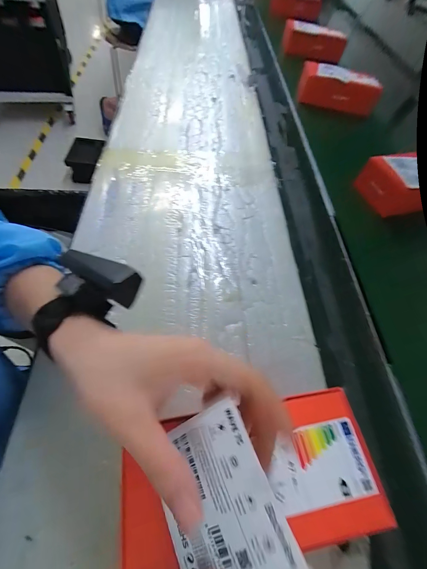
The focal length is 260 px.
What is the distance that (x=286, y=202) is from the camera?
43.6 cm

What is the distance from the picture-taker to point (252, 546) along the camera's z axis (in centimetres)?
12.7

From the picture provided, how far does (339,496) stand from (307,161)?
496 millimetres

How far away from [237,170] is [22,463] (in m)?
0.474

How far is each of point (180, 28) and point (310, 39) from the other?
14.88 inches

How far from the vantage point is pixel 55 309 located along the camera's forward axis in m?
0.204

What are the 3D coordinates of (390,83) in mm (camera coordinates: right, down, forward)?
(802, -914, 1184)

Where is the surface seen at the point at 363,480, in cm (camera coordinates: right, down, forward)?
(10.8, 14.1, 18.8)

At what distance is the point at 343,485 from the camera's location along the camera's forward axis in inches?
7.32

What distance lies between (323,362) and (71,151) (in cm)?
159.1

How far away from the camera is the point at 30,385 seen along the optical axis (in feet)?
0.801

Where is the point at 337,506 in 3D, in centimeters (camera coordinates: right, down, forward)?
(8.6, 15.3, 17.9)

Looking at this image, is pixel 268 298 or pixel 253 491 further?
pixel 268 298

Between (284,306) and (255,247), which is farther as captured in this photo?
(255,247)

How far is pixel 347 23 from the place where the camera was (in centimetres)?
106.0

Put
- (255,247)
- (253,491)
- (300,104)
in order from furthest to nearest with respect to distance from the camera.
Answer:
1. (300,104)
2. (255,247)
3. (253,491)

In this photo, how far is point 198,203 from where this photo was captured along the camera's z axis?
41.3 centimetres

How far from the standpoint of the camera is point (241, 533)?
0.131 meters

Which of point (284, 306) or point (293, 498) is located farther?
point (284, 306)

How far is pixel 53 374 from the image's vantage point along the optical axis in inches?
9.84

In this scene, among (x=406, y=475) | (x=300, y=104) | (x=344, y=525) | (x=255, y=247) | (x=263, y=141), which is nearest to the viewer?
(x=344, y=525)

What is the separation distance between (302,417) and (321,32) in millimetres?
1031

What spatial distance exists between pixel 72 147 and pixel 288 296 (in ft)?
5.007
